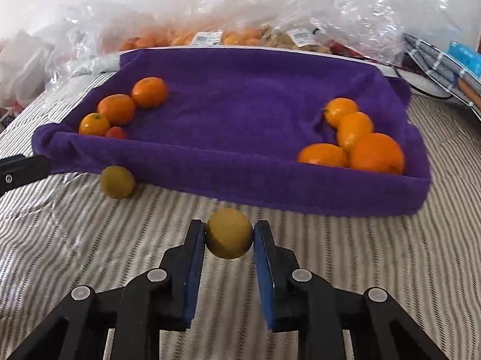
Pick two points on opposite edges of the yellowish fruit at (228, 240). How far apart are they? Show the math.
Real size ≈ 2.6 cm
Edge pixels: (228, 207), (228, 259)
Apparent size = 259 - 207 = 52 px
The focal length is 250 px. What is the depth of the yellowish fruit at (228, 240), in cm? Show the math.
Depth = focal length × real size / apparent size = 250 × 2.6 / 52 = 12.5 cm
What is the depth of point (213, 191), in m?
0.18
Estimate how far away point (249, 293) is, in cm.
13.0
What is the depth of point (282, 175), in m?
0.15
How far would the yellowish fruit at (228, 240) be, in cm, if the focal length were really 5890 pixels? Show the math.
Depth = focal length × real size / apparent size = 5890 × 2.6 / 52 = 294.5 cm
